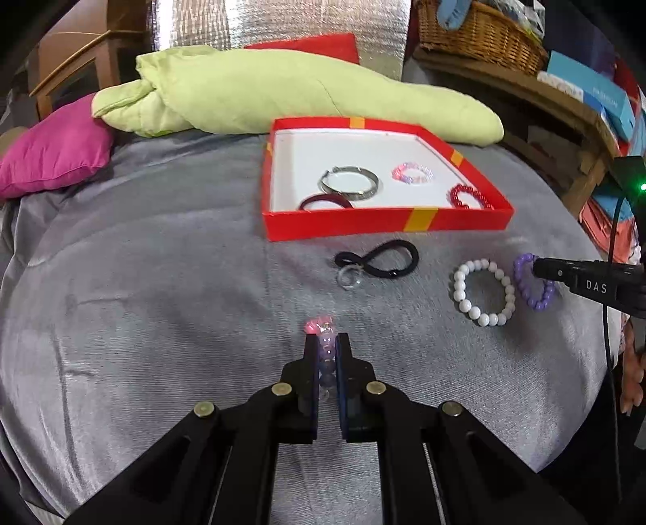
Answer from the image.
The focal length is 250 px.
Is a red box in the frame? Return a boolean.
True
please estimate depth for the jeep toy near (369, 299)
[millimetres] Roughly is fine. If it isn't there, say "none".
none
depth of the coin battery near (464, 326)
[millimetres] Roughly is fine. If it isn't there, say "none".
none
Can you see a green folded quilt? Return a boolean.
True
